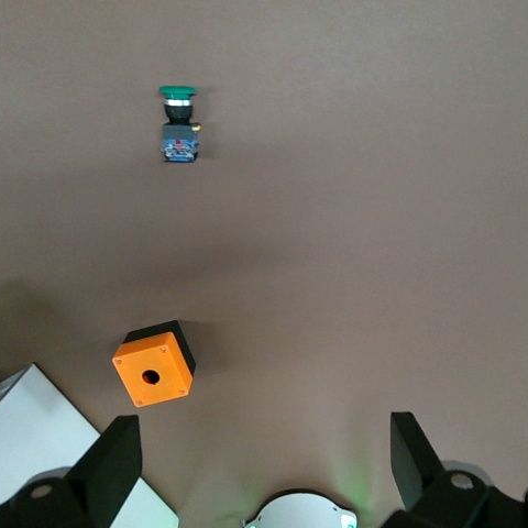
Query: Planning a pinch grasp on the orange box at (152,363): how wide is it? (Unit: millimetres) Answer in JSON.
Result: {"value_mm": 87}
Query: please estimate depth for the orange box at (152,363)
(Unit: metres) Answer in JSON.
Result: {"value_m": 0.524}
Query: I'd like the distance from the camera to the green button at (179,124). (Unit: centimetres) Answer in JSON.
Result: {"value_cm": 46.1}
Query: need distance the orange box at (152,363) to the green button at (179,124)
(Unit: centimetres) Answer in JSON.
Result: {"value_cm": 28.6}
